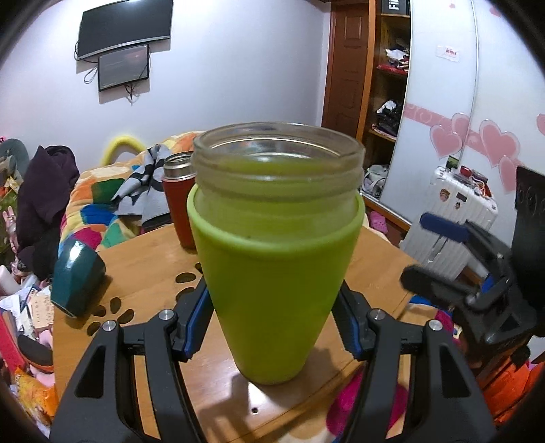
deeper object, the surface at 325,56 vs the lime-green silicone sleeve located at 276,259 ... the surface at 325,56
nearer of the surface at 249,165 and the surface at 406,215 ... the surface at 249,165
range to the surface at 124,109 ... 112.7 cm
